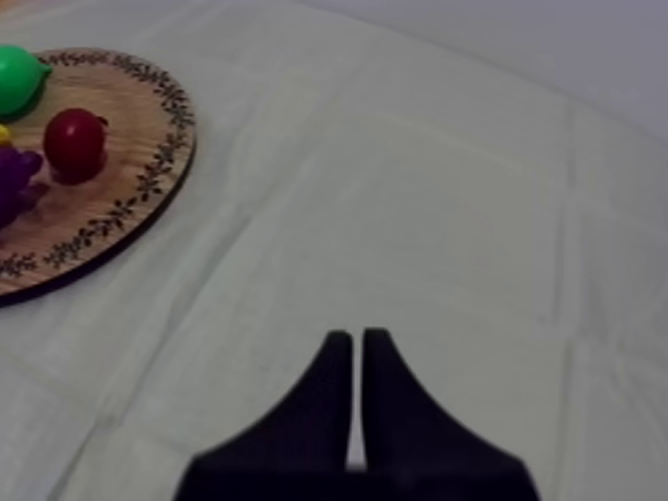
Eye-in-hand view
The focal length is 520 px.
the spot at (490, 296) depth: 35cm
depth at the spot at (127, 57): 48cm
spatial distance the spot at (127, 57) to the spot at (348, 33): 25cm
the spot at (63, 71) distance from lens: 46cm
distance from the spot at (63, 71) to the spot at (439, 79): 40cm
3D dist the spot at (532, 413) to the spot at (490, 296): 9cm
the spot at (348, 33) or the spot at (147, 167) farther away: the spot at (348, 33)
